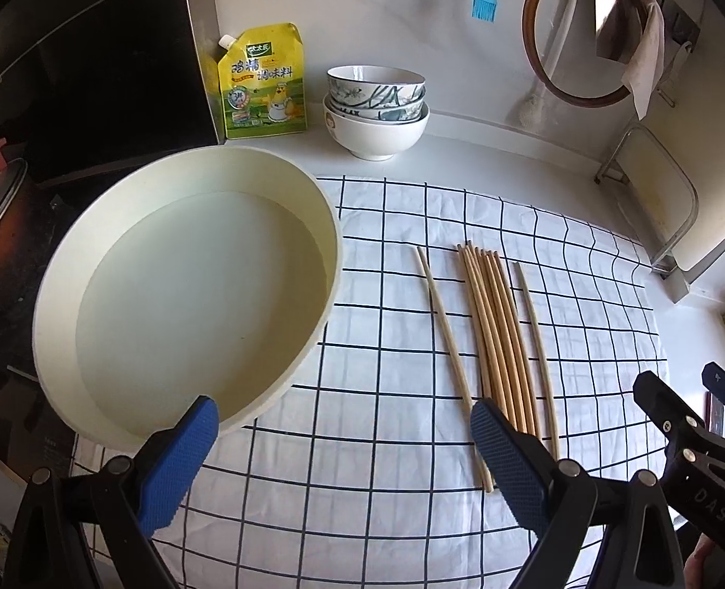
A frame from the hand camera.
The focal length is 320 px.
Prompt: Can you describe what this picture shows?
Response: A gripper with blue-padded fingers is over a counter with a white and black checked cloth, a large cream basin, a group of wooden chopsticks, a stack of bowls and a yellow seasoning pouch.

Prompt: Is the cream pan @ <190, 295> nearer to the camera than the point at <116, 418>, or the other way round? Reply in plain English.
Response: That's the point at <116, 418>.

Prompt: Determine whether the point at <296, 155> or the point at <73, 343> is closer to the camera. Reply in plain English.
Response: Looks like the point at <73, 343>.

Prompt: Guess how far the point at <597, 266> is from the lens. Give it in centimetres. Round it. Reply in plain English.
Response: Roughly 34 cm from the viewpoint.

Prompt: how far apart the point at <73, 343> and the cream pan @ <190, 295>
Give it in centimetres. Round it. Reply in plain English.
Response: Best guess: 14 cm.

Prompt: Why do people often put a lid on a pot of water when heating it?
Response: A lid keeps the heat in, so the water boils faster.

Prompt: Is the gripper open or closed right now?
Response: The gripper is open, with a wide gap between its two blue-padded fingers.

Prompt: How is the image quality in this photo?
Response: Fairly clear and well lit.

